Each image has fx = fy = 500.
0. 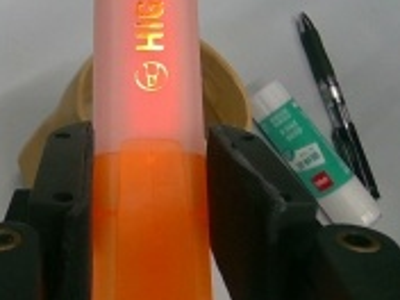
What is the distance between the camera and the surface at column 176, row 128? 0.096 m.
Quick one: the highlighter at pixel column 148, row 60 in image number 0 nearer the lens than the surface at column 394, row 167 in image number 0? Yes.
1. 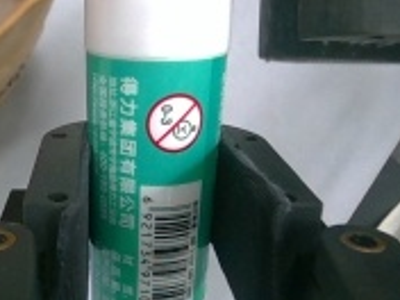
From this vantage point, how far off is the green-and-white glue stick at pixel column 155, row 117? 0.090 m.
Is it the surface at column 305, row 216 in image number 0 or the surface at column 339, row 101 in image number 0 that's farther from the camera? The surface at column 339, row 101 in image number 0.
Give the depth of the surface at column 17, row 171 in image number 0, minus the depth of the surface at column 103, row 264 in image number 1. 0.130 m.
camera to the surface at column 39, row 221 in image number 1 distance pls 0.075 m.
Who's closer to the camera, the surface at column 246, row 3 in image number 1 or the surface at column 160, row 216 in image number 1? The surface at column 160, row 216 in image number 1.
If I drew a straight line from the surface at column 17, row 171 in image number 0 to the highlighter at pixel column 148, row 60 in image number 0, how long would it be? 0.155 m.
